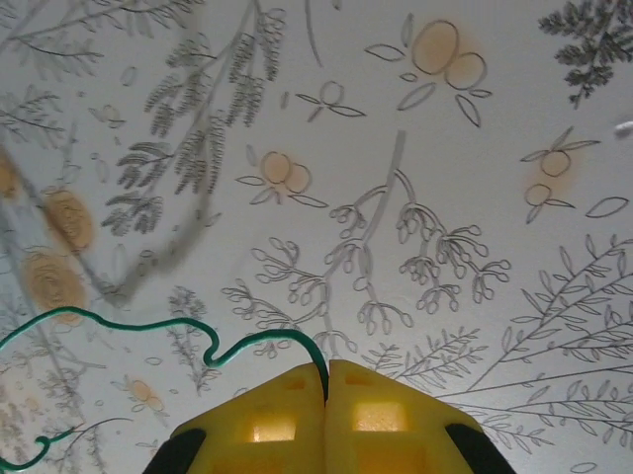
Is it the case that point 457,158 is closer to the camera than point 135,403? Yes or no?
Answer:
yes
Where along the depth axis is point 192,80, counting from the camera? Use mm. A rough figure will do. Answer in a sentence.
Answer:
Point 192,80 appears at a camera distance of 124 mm.
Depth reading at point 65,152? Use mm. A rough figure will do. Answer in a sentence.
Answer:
From the viewpoint of this photo, point 65,152 is 152 mm away.
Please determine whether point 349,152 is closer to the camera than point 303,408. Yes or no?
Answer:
no
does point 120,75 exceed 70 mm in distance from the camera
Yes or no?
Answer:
yes
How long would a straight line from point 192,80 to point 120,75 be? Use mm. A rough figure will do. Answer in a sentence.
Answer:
The direct distance between point 192,80 and point 120,75 works out to 29 mm.
